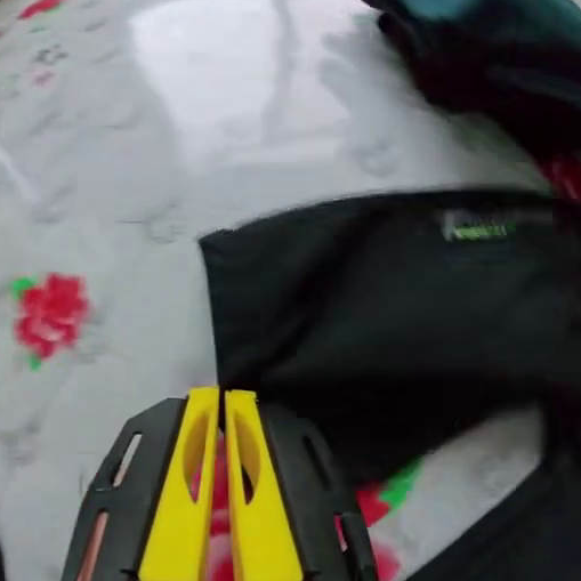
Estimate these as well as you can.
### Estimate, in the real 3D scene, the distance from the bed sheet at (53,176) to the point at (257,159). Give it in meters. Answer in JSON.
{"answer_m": 0.189}

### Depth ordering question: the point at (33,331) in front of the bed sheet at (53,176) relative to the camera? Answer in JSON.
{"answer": true}

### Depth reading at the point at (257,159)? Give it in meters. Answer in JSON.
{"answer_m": 0.263}

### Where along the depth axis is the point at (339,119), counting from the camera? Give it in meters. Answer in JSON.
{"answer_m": 0.287}

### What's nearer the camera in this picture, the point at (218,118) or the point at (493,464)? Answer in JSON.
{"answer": "point at (493,464)"}

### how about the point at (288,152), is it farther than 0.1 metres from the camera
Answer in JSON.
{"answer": true}

